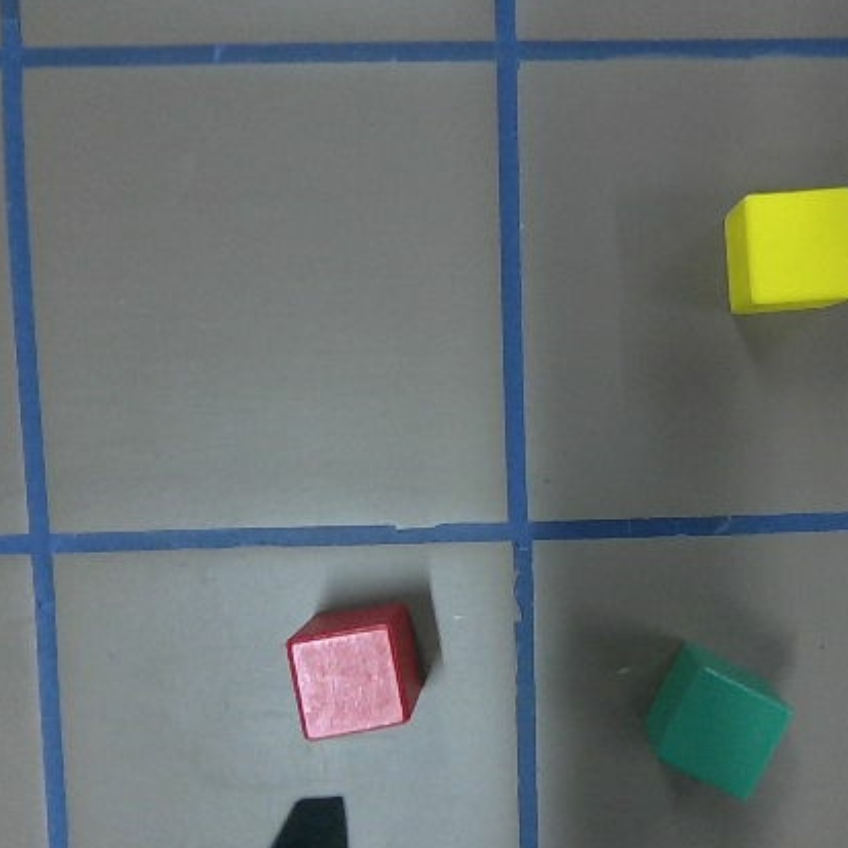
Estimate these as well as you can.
1. how wide is the green block at x=717, y=723, more than 3.7 cm? True or false?
true
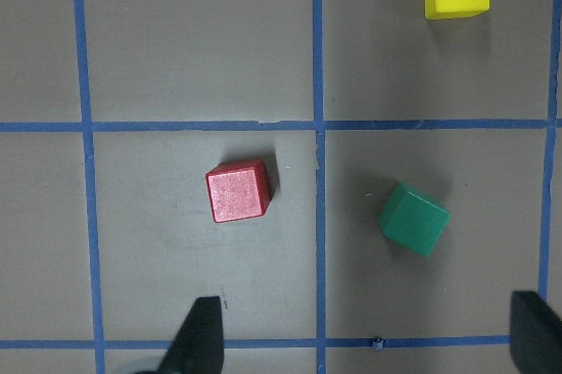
2. how wide is the red block at x=237, y=184, more than 3 cm? True or false?
true
